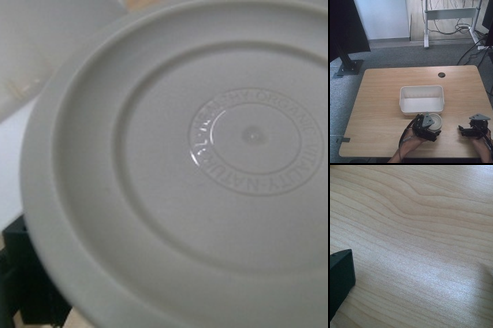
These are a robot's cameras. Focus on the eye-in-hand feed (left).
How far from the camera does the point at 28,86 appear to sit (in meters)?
0.25

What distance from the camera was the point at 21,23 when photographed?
0.23 metres

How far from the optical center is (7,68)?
0.788ft

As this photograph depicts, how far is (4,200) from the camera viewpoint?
8.22 inches

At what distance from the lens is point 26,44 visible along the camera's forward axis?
0.24 metres

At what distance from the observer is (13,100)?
250 mm

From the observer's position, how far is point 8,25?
22.8cm

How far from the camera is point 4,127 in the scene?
0.25 meters
